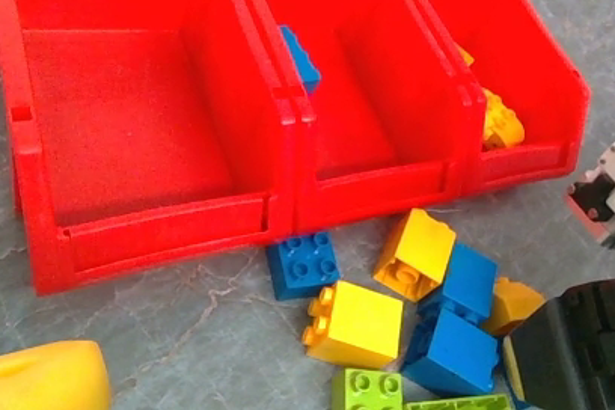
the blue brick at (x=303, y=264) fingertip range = 9.0 inches
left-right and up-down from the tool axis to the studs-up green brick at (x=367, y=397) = Left by 0.5 inches; down by 6.5 inches
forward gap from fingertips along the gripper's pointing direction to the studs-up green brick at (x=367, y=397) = 5.5 inches
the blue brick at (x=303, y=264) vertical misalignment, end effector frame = Down by 4.8 inches
